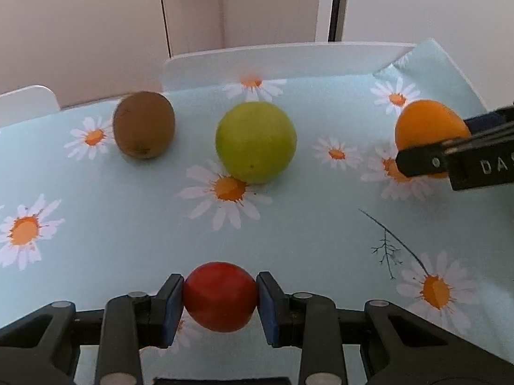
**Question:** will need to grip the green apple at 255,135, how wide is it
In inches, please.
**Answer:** ~2.1 inches

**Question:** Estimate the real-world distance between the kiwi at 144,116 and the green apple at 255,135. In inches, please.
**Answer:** ~3.6 inches

